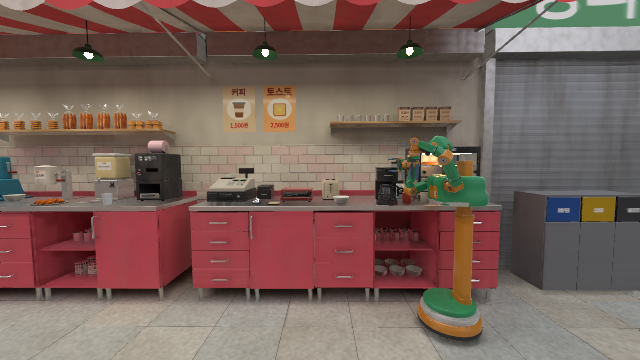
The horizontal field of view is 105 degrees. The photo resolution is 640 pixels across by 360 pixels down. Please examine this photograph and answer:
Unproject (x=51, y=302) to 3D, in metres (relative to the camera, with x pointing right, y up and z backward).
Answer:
(-2.350, -1.072, -2.169)

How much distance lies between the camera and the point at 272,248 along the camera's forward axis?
2.10m

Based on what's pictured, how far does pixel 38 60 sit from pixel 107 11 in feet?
5.01

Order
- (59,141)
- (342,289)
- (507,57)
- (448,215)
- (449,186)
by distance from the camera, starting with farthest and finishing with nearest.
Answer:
(59,141)
(507,57)
(342,289)
(448,215)
(449,186)

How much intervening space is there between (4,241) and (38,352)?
1.20 m

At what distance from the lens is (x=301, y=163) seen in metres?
2.77

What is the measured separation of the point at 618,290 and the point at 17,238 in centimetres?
542.2

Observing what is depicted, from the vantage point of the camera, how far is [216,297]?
2.23 metres

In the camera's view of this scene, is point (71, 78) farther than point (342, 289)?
Yes

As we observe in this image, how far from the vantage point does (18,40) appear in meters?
2.54

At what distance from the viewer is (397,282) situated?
2.20m

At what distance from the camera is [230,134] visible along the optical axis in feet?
9.08

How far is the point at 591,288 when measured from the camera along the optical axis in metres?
2.31

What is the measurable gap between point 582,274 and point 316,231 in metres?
2.52

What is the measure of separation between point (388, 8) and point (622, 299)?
10.419ft

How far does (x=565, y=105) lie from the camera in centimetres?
266.0

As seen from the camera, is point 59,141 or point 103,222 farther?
point 59,141

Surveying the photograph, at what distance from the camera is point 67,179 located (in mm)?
2615

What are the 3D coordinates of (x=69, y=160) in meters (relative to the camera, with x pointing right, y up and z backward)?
(-2.841, 0.221, -2.810)

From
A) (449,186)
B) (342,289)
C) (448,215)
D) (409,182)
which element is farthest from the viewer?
(342,289)

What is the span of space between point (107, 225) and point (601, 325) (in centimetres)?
394.2

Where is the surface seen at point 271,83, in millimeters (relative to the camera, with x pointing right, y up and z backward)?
(-533, 1061, -2725)

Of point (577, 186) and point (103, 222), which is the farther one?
point (577, 186)
